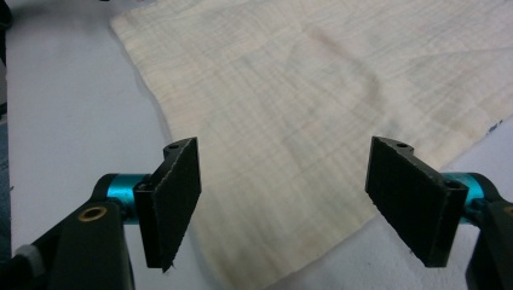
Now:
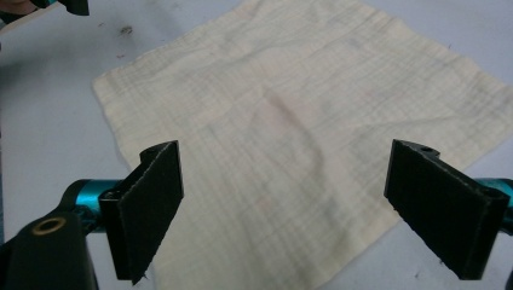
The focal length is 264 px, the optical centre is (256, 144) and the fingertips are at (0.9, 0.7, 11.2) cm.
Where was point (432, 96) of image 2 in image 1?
[495, 28]
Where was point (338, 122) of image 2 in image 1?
[389, 53]
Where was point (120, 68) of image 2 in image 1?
[140, 8]
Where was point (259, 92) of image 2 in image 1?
[298, 27]
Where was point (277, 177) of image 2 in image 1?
[325, 102]
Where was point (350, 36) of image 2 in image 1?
out of view
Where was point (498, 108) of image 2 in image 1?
out of view
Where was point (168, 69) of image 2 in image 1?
[195, 8]
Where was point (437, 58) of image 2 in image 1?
out of view
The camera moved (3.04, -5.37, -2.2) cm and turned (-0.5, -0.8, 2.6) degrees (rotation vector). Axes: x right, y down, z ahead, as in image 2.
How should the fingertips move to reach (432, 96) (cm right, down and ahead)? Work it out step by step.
In image 1: (495, 28)
Lens distortion: small
Without the rotation = (495, 28) rotated by (0.5, 0.8, -2.6) degrees = (497, 13)
Parallax in y = 13 - 96 = -83 px
Pixels from centre = 13 - 144 = -131 px
Depth = (focal length * move down - pixels from centre * move ahead) / parallax = (264 * (-5.37) - (-131) * (-2.2)) / (-83) = (-1417.68 - 288.2) / (-83) = -1705.88 / (-83) = 20.6 cm
Right of the camera ≈ 13.9 cm
Down from the camera ≈ -3.8 cm
From the fingertips = (right, down, depth) - fingertips = (13.9, -3.8, 20.6) - (0.9, 0.7, 11.2) = (13.0, -4.5, 9.4) cm
Would closing now pinch that exact spot? no
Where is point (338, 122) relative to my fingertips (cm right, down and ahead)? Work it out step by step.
In image 1: (389, 53)
Lens distortion: small
Without the rotation = (389, 53) rotated by (0.5, 0.8, -2.6) degrees = (390, 44)
Parallax in y = 44 - 122 = -78 px
Pixels from centre = 44 - 144 = -100 px
Depth = (focal length * move down - pixels from centre * move ahead) / parallax = (264 * (-5.37) - (-100) * (-2.2)) / (-78) = (-1417.68 - 220) / (-78) = -1637.68 / (-78) = 21.0 cm
Right of the camera = (x - centre x) * depth / focal length = (338 - 256) * 21.0 / 264 = 6.5 cm
Down from the camera = (y - centre y) * depth / focal length = (122 - 144) * 21.0 / 264 = -1.8 cm
From the fingertips = (right, down, depth) - fingertips = (6.5, -1.8, 21.0) - (0.9, 0.7, 11.2) = (5.6, -2.5, 9.8) cm
Would closing now pinch that exact spot? no
